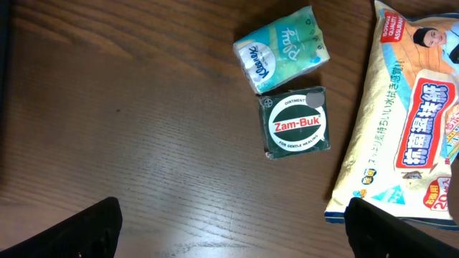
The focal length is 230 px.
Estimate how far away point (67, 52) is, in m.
0.228
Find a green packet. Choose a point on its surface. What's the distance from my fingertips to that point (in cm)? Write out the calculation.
Where the fingertips would meet: pixel (229, 211), depth ≈ 9.5 cm
Green packet: pixel (281, 51), depth ≈ 20.3 cm
Forward = object depth − fingertip depth = 20.3 − 9.5 = 10.8 cm
Right of the fingertips ≈ 4.5 cm
Down from the fingertips ≈ -10.2 cm
Straight-line distance = √(forward² + right² + down²) = √(10.8² + 4.5² + (-10.2)²) = 15.5 cm
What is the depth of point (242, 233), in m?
0.273
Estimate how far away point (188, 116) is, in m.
0.244
